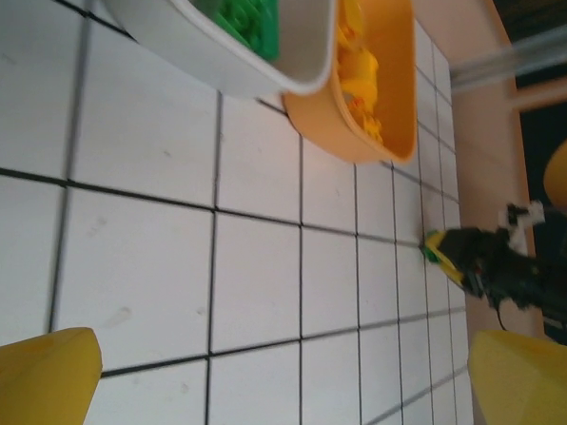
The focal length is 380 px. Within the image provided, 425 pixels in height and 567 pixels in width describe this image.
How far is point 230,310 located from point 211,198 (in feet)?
0.269

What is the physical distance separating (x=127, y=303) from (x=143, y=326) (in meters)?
0.017

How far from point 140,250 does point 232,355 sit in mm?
103

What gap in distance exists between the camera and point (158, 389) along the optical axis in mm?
223

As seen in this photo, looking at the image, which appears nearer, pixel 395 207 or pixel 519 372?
pixel 519 372

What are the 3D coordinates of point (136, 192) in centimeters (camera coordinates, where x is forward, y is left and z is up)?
(22.5, 8.9, 1.2)

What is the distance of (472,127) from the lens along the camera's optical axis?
2.582ft

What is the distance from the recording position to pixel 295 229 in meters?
0.337

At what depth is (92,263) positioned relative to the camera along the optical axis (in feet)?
0.661

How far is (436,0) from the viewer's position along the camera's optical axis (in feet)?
1.989

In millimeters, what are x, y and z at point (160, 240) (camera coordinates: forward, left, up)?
(234, 77, -17)

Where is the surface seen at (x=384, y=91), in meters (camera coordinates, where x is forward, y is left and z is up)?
(0.433, -0.117, 0.139)

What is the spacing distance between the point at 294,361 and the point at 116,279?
17.3 centimetres

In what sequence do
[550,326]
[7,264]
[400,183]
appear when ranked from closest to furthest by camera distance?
[7,264] < [400,183] < [550,326]

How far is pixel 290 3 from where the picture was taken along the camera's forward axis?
12.65 inches

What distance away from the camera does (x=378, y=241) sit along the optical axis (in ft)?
1.492

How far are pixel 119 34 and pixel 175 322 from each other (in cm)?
18.2

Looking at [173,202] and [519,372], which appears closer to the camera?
[519,372]

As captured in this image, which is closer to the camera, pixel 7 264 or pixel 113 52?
pixel 7 264

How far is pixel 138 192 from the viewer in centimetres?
22.6

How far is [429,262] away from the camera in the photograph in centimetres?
57.6

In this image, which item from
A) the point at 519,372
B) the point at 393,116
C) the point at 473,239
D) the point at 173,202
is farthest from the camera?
the point at 473,239

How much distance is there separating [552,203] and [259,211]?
0.630 metres
